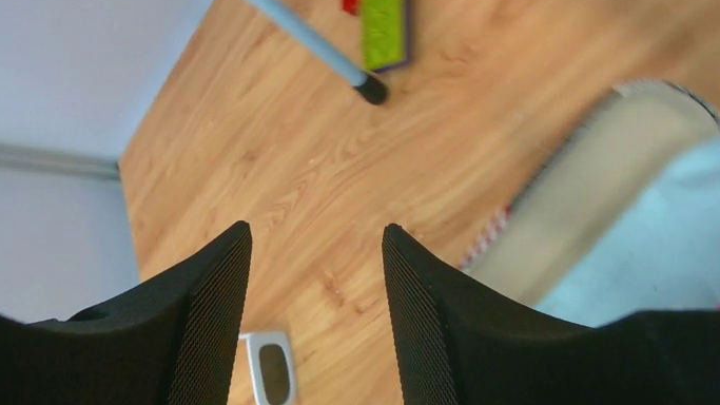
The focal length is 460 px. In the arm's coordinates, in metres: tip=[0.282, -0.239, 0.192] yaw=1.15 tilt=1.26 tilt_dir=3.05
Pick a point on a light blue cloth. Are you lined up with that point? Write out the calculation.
Light blue cloth: at (669, 259)
Spot straight below the gripper: (499, 255)
Offset right in the image ≈ 0.070 m
Offset up in the image ≈ -0.004 m
Image right, in the arm's axes = (cos(yaw), sin(yaw)) = (cos(1.15), sin(1.15)) = (0.408, 0.913)
Image up, in the arm's axes = (-sin(yaw), cos(yaw)) = (-0.913, 0.408)
Move = offset right * image right + offset up * image up = 0.070 * (0.408, 0.913) + (-0.004) * (-0.913, 0.408) = (0.032, 0.062) m
Target = tip + move = (0.282, -0.239) + (0.032, 0.062) = (0.314, -0.177) m
Length of the move = sqrt(0.032^2 + 0.062^2) = 0.070 m
Lined up (within 0.02 m)? 0.070 >= 0.02, so no
